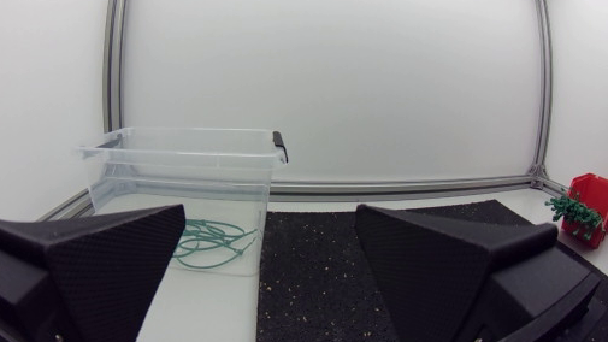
The distance between the lens and point (470, 137) is 69.1 centimetres.
Point (278, 142) lies at roughly 34.0 centimetres from the camera.
The z-distance from the camera to point (46, 105) is 30.2 centimetres.
The distance between the lens and point (220, 84) is 56.7 centimetres.
The camera is separated from point (214, 104) by 57.8 centimetres.
Along the camera's viewing axis, point (269, 318) is 26.4 centimetres out.
Measured from the camera, point (195, 307) is 27.4 centimetres away.
